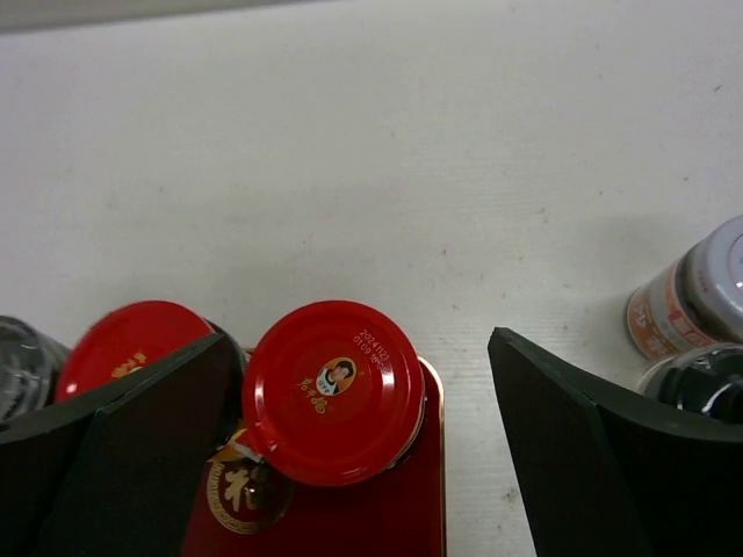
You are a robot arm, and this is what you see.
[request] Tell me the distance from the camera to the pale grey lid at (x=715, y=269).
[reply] ~0.206 m
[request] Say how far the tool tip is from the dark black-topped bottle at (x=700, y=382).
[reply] ~0.135 m
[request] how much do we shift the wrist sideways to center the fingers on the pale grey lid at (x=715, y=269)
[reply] right 0.162 m
